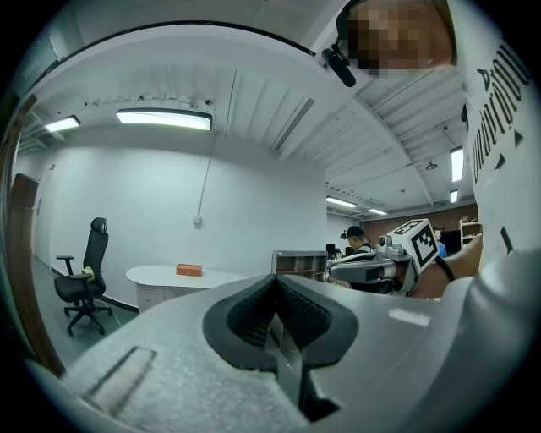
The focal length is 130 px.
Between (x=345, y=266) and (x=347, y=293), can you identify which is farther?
(x=345, y=266)

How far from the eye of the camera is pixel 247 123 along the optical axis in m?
1.445

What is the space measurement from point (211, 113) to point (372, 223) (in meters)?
6.811

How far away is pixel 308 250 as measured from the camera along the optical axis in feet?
6.255

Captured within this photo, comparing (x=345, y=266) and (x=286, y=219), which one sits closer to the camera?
(x=345, y=266)

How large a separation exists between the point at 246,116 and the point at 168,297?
209.9 centimetres

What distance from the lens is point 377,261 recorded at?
6.82 inches

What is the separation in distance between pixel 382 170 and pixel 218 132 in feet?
9.975

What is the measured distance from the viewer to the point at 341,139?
153.0cm

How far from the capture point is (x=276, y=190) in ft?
6.016

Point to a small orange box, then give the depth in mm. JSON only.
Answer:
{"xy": [189, 270], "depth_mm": 1076}

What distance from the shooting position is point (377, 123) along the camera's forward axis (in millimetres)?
917

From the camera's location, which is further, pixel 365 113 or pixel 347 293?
pixel 365 113

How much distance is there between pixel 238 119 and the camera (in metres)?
1.391

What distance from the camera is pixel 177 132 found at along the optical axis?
1402 millimetres

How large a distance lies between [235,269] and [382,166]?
304.1cm

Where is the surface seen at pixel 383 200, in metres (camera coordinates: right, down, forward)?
(3.728, -0.486, 3.456)

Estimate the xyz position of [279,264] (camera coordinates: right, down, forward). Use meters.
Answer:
(0.103, 0.675, 1.658)
